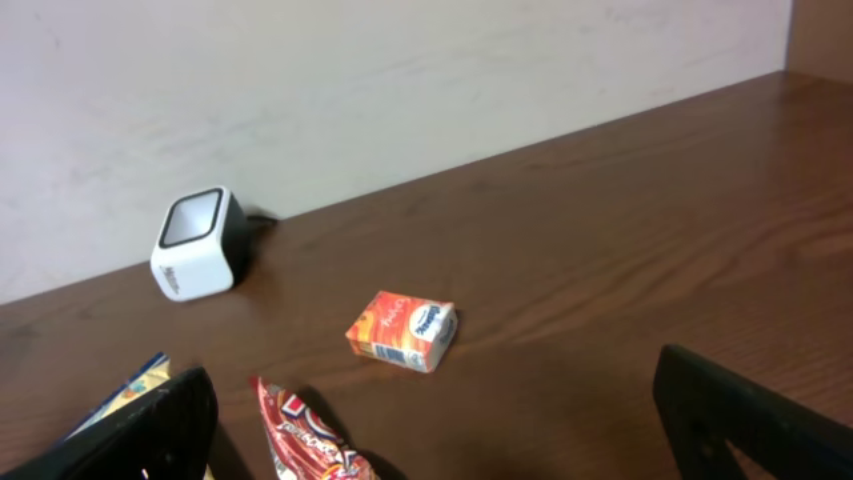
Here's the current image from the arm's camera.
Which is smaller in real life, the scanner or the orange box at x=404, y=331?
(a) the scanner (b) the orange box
b
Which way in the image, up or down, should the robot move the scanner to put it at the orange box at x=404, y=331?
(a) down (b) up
a
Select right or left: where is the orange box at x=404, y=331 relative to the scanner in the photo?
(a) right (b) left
a
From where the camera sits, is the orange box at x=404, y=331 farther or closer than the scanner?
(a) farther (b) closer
b
